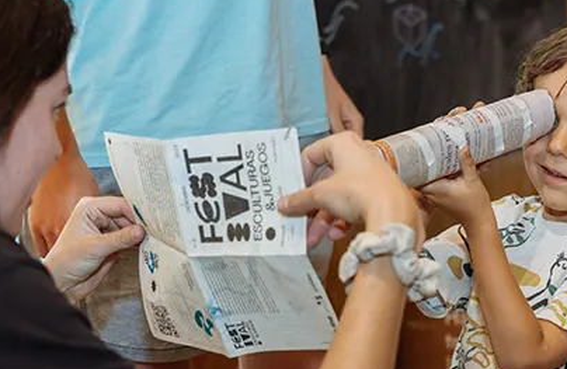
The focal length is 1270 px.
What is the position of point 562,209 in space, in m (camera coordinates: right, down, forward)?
(0.36, 0.03, 1.61)

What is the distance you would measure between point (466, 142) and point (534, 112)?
175mm

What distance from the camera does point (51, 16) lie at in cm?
104

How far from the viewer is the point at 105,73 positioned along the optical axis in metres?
1.74

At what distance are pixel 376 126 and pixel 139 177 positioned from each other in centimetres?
186

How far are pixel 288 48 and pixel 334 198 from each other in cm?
80

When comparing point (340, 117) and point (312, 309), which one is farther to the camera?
point (340, 117)

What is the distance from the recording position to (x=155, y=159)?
4.03 feet

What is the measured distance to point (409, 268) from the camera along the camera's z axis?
1031 mm

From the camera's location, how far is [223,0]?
5.81 feet

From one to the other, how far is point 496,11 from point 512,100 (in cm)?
222

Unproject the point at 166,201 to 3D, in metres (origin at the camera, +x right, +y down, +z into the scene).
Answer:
(-0.11, 0.02, 1.23)

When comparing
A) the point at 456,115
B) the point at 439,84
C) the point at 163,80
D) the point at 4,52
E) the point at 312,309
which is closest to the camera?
the point at 4,52

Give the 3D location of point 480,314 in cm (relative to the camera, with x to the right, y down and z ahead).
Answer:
(25, 17, 160)

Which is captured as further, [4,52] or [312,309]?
[312,309]

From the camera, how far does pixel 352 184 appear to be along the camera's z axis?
107 cm

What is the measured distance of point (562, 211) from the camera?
5.33 feet

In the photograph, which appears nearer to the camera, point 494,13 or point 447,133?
point 447,133

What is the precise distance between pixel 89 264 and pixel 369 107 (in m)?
1.70

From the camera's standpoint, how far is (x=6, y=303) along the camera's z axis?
2.90 ft

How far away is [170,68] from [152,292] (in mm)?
452

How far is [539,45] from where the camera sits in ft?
5.52

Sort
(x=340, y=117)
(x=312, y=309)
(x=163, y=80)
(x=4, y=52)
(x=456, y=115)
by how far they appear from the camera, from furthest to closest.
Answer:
(x=340, y=117)
(x=163, y=80)
(x=456, y=115)
(x=312, y=309)
(x=4, y=52)
